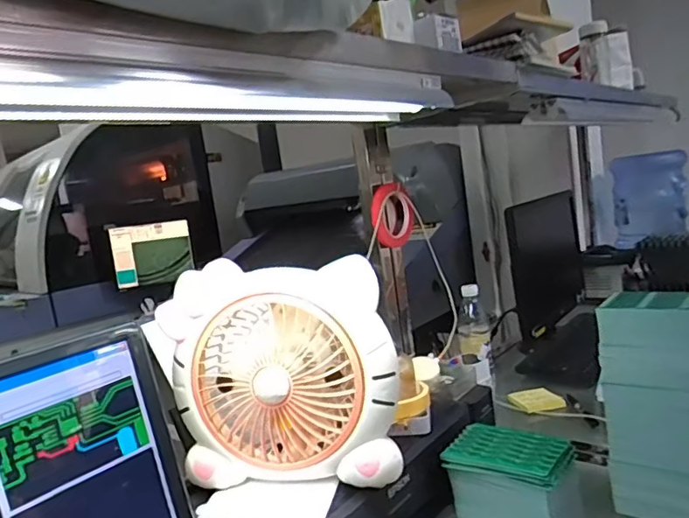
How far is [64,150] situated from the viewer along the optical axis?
100.97 inches

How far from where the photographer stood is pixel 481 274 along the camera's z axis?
75.77 inches

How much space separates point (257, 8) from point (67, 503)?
0.733 m

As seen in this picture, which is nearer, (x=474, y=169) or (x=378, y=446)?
(x=378, y=446)

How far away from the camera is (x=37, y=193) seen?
8.163 ft

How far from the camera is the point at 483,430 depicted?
0.724 meters

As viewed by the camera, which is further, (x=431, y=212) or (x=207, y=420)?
(x=431, y=212)

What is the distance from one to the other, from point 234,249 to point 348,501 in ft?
6.949

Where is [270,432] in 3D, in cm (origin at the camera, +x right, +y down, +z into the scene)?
(-8.2, 19.3, 60.9)

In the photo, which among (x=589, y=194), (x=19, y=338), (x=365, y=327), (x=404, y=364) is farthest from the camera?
(x=19, y=338)

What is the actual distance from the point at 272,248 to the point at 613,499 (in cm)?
203.4

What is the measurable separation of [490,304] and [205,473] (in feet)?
4.800

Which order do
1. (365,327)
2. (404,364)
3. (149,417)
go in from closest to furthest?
(149,417) < (365,327) < (404,364)

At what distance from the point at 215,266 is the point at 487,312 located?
58.87 inches

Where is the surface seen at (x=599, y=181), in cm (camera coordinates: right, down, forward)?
(85.9, -26.1, 184.1)

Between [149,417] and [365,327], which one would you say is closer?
[149,417]

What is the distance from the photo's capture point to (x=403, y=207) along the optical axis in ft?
3.322

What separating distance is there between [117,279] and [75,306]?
0.210 metres

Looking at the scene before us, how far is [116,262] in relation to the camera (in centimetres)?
247.2

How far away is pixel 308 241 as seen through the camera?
247.4 cm

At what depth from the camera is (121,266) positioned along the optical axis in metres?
2.488

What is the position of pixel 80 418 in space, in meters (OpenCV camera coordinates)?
(-0.228, 0.138, 0.473)

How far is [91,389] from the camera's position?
483 millimetres
